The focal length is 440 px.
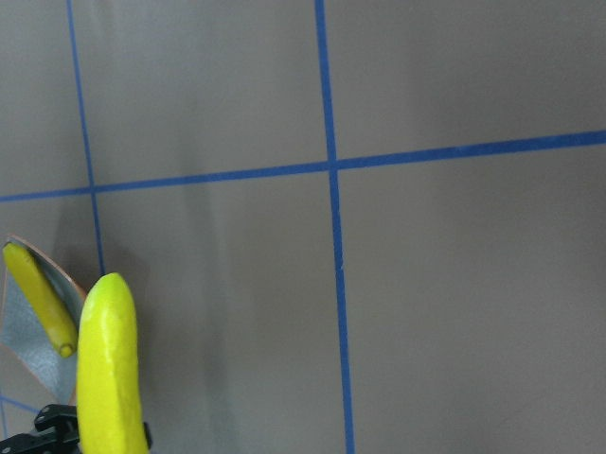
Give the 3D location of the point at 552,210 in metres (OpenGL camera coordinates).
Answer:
(0.198, 0.012, -0.347)

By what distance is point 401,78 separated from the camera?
0.393m

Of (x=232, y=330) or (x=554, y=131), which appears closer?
(x=554, y=131)

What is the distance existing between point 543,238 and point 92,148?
58.8 cm

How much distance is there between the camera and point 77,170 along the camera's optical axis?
661mm

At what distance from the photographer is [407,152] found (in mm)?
400

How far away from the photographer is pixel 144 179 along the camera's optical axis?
587 mm

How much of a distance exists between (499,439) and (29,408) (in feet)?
2.769

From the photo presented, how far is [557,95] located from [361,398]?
33.7cm

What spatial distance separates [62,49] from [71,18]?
0.160 feet

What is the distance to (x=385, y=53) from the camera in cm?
39.7

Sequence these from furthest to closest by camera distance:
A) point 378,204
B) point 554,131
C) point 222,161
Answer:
point 222,161, point 378,204, point 554,131

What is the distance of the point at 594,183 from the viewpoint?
1.084ft

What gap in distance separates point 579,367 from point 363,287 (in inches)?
7.62

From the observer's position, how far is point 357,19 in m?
0.407

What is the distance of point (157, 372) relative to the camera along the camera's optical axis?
62.7cm

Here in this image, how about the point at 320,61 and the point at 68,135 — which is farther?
the point at 68,135

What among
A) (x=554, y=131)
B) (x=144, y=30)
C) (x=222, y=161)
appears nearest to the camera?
(x=554, y=131)

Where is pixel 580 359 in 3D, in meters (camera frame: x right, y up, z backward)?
(0.224, -0.109, -0.351)

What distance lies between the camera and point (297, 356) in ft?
1.625

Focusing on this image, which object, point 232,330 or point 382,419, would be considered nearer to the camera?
point 382,419

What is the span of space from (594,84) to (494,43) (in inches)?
3.16

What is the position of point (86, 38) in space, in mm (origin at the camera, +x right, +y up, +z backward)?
(-302, 262, -608)
